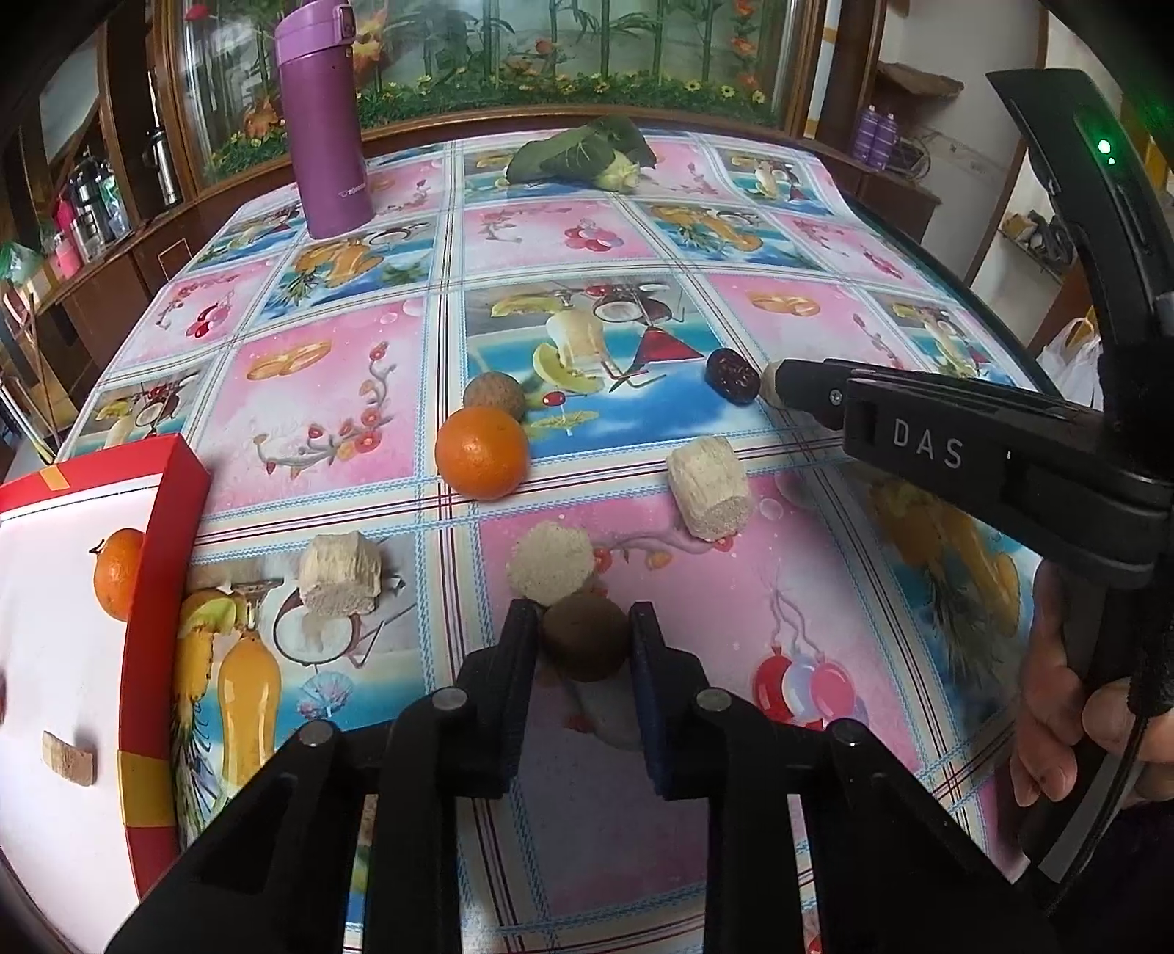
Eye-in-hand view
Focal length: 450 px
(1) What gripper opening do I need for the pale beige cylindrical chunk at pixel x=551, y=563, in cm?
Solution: Somewhere near 2.4 cm.
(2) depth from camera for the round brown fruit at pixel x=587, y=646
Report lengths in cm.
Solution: I'd estimate 11.3 cm.
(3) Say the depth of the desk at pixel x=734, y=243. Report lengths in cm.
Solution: The camera is 29.6 cm from the desk at pixel x=734, y=243.
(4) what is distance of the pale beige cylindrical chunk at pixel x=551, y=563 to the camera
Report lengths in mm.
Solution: About 127 mm from the camera.
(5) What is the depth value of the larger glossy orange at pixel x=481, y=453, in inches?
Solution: 5.4 in, roughly.
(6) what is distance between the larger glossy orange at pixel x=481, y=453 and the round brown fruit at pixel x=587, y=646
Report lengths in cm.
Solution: roughly 6.6 cm
